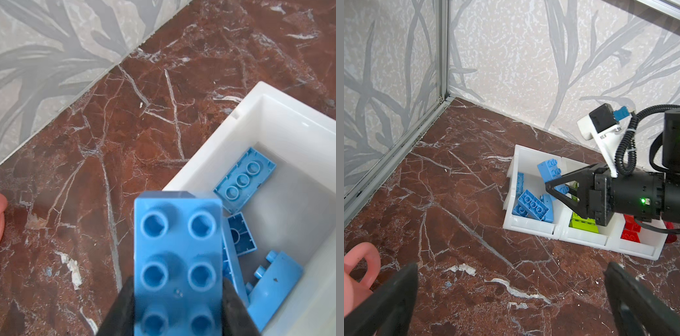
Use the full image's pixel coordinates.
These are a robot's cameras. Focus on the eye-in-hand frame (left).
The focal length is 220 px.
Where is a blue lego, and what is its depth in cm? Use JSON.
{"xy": [176, 234], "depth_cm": 7.8}
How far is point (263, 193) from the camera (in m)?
0.221
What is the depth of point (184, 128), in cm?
28.0
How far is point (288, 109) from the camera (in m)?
0.165
